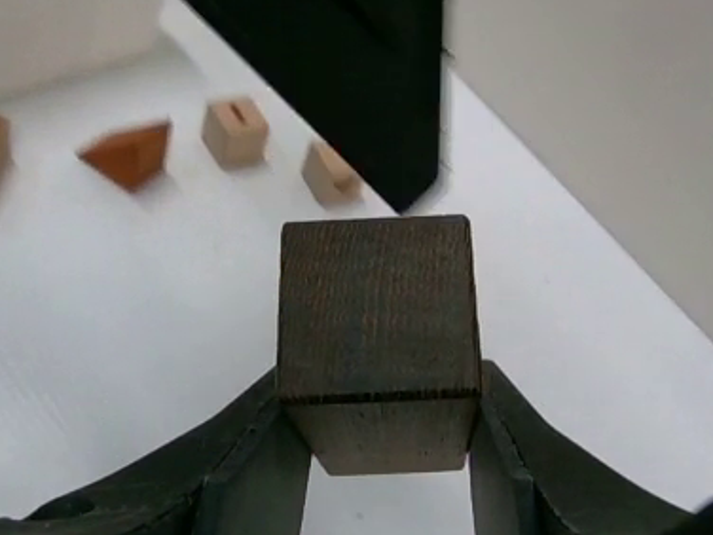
Between pixel <165, 486> and pixel <670, 21>, how far is it? (in cm) Write numbers in words.
Forty-eight centimetres.
Between pixel <80, 319> and pixel <249, 126>, how far is it? (in cm) Write numbers in words.
Sixteen centimetres.
Between pixel <175, 391> and pixel <239, 258>, how far is it? (in cm) Write numbers in words.
Ten centimetres.
How far into the scene is pixel <249, 126>, counting from the camera? (in cm) Write numbers in words.
Forty-seven centimetres.
how far away is pixel <95, 329> from the camera in this shot
(in cm) Write numbers in words.
Thirty-eight centimetres.
How far off is pixel <165, 486> from whoever took this picture? (in cm) Write numbers in words.
Eight centimetres.
